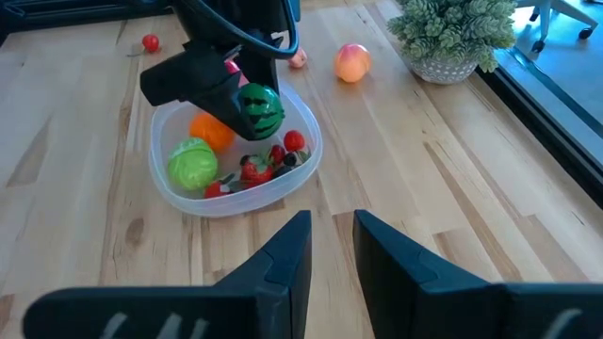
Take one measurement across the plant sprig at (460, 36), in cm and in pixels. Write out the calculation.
True size ≈ 13.5 cm
Opposite edges: (396, 36), (513, 36)
Size in the image = 513 − 396 = 117 px
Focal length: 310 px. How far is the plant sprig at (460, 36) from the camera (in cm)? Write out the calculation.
Depth = focal length × true size / size in the image = 310 × 13.5 / 117 = 35.8 cm
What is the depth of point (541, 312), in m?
0.04
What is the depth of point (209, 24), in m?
0.22
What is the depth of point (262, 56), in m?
0.27
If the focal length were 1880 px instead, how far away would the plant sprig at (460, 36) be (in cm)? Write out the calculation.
Depth = focal length × true size / size in the image = 1880 × 13.5 / 117 = 216.9 cm
